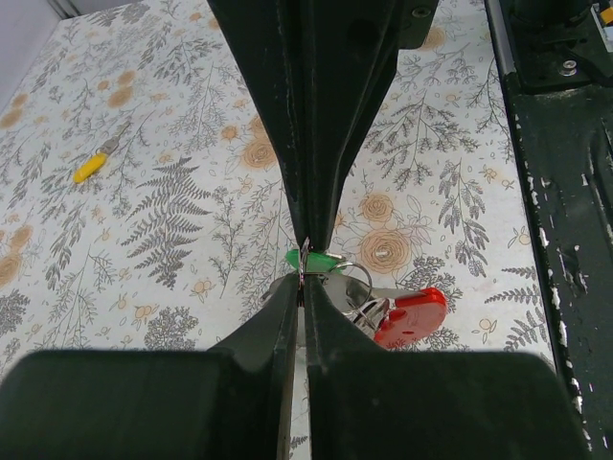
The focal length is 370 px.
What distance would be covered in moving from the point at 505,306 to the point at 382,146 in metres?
0.175

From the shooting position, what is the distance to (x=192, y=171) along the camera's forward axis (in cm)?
40.0

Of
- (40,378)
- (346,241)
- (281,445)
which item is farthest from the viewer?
(346,241)

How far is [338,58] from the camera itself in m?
0.090

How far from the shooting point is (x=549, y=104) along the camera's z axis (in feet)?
1.051

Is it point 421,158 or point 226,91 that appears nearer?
point 421,158

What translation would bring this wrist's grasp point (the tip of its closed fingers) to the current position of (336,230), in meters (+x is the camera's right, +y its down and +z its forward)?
(0.027, -0.022, 0.170)

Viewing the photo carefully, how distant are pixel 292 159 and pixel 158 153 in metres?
0.363

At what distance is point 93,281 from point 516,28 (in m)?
0.485

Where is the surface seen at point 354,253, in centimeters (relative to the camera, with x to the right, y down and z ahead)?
(3.7, 1.5, 30.5)

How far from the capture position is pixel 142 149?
440 millimetres

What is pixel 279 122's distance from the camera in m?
0.106

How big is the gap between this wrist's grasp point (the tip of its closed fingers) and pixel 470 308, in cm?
16.6

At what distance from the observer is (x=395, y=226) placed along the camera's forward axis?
30.6 centimetres

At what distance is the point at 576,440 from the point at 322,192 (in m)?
0.098

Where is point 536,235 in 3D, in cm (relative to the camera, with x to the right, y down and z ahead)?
(16.8, 0.0, 27.3)

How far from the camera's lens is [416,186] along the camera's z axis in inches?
12.57

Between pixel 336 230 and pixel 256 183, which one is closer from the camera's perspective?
pixel 336 230

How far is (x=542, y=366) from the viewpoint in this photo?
0.034 metres

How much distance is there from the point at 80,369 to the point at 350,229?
0.289m

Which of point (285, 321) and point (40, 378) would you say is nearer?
point (40, 378)

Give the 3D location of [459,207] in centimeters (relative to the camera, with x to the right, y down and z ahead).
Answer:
(12.1, -2.2, 29.9)

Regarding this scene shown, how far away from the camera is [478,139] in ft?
1.065

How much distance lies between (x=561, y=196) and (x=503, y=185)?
0.041 metres

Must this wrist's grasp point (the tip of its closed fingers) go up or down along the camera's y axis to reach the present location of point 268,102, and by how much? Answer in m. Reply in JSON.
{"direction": "up", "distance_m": 0.055}

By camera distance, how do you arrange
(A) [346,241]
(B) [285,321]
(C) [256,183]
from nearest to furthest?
(B) [285,321], (A) [346,241], (C) [256,183]

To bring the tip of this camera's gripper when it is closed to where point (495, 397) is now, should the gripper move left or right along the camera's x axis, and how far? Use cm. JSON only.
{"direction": "right", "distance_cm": 2.0}
